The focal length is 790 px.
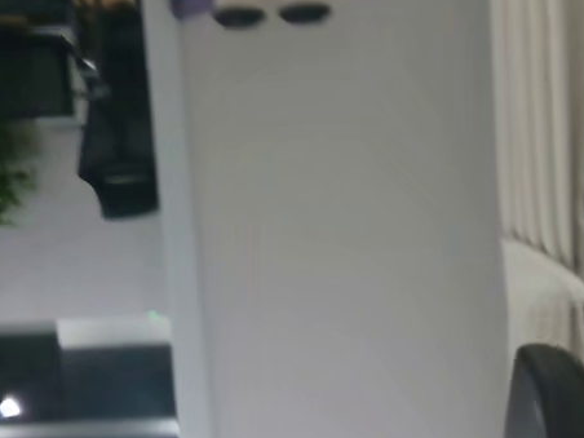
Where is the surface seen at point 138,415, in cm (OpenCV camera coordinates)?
(-92.1, 118.6, 478.4)

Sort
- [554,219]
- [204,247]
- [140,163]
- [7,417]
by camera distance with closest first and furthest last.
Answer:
1. [554,219]
2. [204,247]
3. [140,163]
4. [7,417]

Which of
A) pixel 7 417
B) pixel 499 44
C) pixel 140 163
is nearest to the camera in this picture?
pixel 499 44

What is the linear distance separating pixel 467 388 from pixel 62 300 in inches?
162.69

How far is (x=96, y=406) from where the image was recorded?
5124 millimetres

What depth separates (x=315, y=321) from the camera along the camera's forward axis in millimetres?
1630

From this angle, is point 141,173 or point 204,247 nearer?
point 204,247

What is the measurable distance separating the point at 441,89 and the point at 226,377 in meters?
0.745

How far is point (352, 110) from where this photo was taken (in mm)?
1544

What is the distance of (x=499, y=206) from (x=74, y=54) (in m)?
2.358

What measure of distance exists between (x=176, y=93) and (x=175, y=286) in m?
0.404

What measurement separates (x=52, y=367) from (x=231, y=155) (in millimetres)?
4022

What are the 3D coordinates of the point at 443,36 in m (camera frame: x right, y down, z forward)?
(0.284, -0.342, 1.488)

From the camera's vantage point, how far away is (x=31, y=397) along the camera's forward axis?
5.230m

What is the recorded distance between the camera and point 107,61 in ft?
11.926

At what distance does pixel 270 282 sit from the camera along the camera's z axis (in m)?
1.636

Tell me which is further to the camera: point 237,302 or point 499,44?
point 237,302

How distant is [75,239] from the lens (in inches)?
204.43

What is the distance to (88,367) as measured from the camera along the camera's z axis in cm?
517.4

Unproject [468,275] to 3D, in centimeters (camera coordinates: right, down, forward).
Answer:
(34.6, 11.2, 154.9)

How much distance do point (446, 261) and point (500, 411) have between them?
320mm

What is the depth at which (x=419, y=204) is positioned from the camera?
5.080ft

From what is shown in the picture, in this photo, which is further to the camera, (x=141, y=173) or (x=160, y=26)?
(x=141, y=173)
